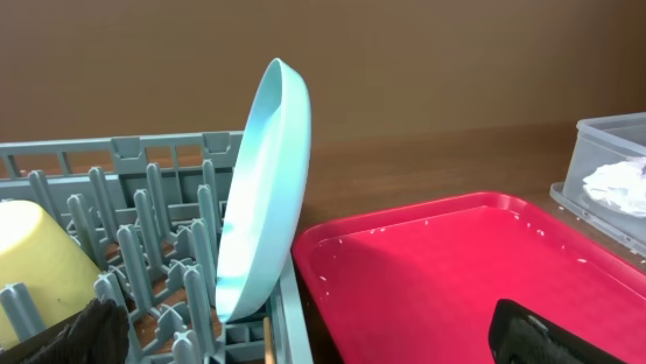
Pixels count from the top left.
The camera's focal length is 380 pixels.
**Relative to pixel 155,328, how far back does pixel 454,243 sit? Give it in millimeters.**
118 millimeters

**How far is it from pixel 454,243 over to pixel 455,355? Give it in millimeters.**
145 millimeters

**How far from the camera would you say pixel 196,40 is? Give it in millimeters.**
530 millimeters

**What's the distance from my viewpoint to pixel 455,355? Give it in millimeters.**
291 millimeters

